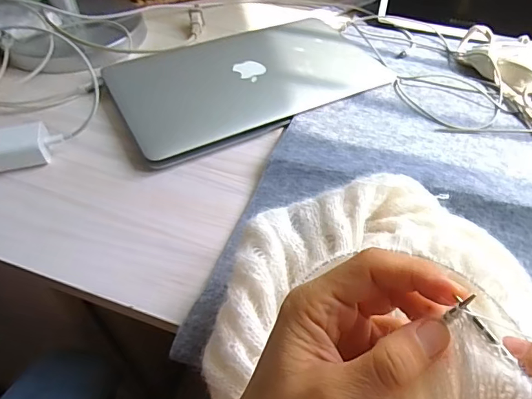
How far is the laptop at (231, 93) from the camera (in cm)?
53.3
